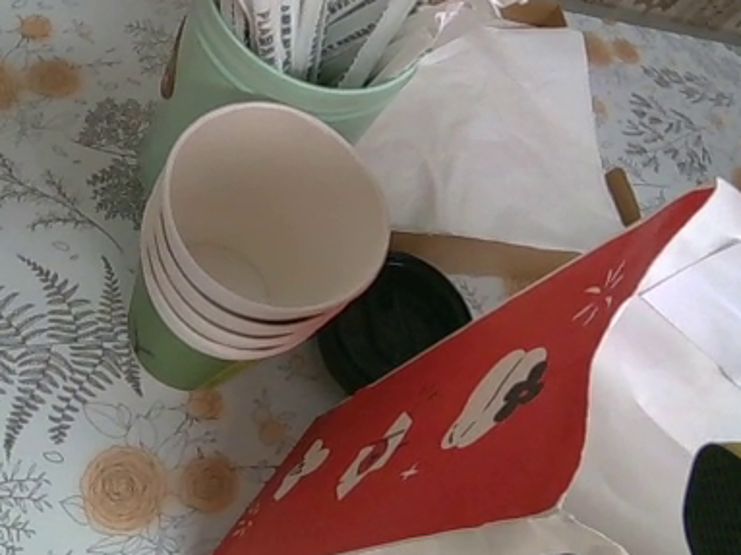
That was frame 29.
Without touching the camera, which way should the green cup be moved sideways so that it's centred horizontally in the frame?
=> right
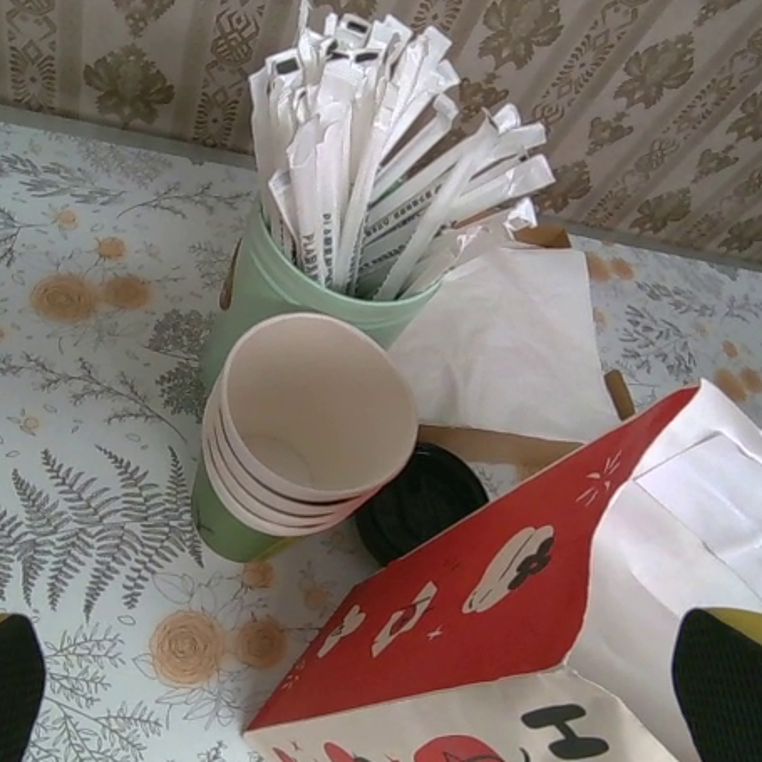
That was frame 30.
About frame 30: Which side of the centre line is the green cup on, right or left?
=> left
